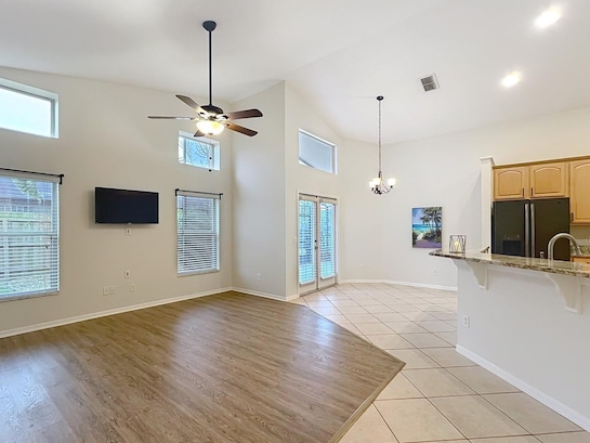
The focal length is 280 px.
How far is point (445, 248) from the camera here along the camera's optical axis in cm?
634

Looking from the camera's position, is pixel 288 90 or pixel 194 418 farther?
pixel 288 90

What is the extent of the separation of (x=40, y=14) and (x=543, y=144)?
303 inches

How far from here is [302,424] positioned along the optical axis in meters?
1.91

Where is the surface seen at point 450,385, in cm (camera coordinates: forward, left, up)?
(244, -136, -144)

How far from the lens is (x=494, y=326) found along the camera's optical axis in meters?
2.69

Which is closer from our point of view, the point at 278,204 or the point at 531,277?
the point at 531,277

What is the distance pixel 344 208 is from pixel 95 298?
554 centimetres

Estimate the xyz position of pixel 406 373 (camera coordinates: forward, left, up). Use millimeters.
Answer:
(2642, -1058, -1452)

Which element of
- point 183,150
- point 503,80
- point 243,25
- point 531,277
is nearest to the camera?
point 531,277

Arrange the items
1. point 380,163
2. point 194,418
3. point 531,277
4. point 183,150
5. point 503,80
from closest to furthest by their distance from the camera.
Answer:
point 194,418, point 531,277, point 503,80, point 183,150, point 380,163

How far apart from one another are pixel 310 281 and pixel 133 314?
11.1 feet

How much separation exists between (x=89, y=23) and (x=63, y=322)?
3.92m

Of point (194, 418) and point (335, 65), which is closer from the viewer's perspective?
point (194, 418)

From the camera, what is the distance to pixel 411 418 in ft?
6.51

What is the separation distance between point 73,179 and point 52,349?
94.7 inches

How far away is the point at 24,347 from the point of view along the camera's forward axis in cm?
319

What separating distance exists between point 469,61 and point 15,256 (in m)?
6.95

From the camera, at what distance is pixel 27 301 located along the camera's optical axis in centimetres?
368

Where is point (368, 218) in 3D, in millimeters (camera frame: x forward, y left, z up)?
(7250, -1873, 58)

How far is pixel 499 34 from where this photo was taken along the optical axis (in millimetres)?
3796

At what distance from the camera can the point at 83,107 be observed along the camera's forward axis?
4.31m

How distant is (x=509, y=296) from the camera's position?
2.55 m
